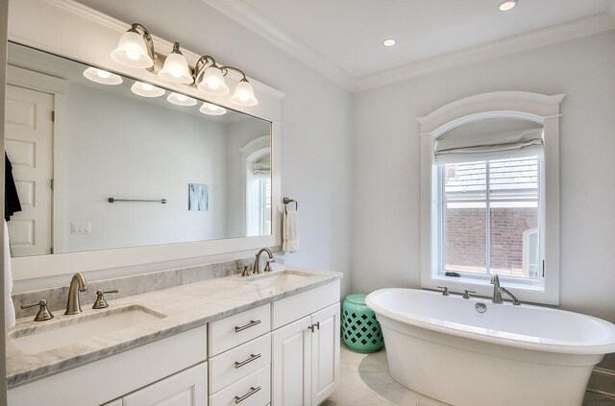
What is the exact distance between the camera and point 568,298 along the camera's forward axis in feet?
8.14

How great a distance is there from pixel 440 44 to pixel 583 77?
3.66 feet

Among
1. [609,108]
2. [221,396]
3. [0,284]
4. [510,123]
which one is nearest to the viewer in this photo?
[0,284]

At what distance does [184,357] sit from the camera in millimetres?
1228

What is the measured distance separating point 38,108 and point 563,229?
137 inches

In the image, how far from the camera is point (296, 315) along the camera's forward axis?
1828mm

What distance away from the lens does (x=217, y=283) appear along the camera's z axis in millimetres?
1887

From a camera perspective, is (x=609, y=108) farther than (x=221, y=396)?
Yes

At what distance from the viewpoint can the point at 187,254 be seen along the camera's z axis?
1.89m

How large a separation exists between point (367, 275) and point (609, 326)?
194 centimetres

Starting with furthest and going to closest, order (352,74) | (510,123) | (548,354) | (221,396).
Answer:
(352,74) → (510,123) → (548,354) → (221,396)

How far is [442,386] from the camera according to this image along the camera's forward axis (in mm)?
2256

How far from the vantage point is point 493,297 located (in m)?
2.70

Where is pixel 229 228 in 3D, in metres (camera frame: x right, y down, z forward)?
(-0.54, 0.18, 2.17)

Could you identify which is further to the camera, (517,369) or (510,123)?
(510,123)

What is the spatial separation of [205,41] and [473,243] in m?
2.89

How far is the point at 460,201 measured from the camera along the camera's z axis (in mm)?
3119

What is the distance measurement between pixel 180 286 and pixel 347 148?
235cm

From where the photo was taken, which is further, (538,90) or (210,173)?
(538,90)

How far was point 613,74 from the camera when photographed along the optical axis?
2.34 metres

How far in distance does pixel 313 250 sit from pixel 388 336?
3.19ft

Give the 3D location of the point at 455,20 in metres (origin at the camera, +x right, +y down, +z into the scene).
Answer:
(1.13, -1.40, 2.38)

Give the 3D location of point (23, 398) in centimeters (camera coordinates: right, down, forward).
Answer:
(-78, 54, 86)
